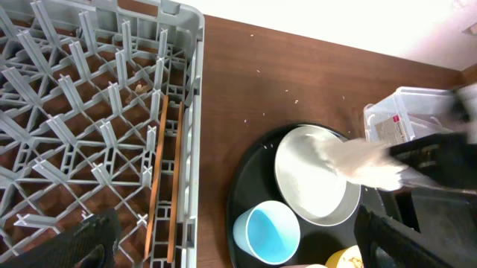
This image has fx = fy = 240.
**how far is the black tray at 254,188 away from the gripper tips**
32.5 centimeters

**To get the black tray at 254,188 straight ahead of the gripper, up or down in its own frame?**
down

